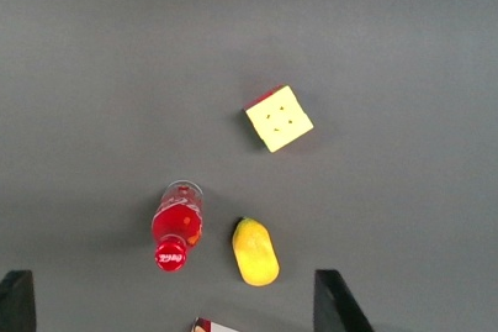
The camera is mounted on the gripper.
Would you say the bottle at (178, 216) is less than 400 millimeters from the gripper's fingertips? Yes
Is the yellow lemon at (258, 263) sitting left or right of the fingertips? right
Is the red cap at (173, 251) at a distance of less than 490 millimeters from the tips of the gripper fingers? Yes
The yellow lemon at (258, 263) — how far ahead of the fingertips along the approach axis? Measure in mm. 390
